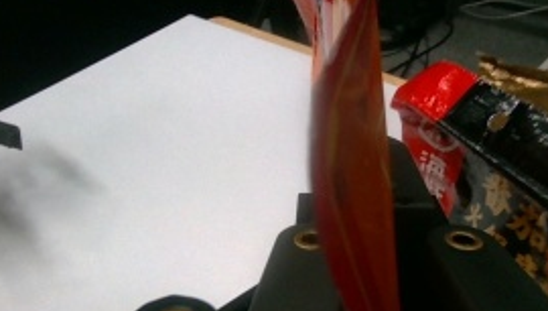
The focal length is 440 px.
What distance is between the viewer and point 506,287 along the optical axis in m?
0.06

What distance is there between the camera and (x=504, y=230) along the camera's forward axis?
22.9 cm

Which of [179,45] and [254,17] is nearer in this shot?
[179,45]

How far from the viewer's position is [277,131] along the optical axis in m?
0.55

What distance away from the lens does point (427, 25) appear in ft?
6.13

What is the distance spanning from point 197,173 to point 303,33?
141.9cm

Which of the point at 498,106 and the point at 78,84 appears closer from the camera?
the point at 498,106

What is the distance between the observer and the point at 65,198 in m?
0.53

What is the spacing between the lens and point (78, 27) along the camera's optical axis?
133.9cm

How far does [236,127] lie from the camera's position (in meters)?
0.57

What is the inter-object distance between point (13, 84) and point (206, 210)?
1.02 metres

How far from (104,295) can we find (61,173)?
205 millimetres

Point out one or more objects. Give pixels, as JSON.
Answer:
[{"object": "bag", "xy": [337, 88]}]

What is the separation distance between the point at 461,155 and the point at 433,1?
178.4 cm

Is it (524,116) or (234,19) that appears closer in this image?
(524,116)

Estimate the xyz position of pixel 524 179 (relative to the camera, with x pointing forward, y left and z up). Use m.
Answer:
(0.185, -0.111, -0.011)

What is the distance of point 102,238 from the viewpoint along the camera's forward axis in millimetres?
467

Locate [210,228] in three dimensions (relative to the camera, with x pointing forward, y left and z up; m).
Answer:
(0.450, 0.062, -0.073)
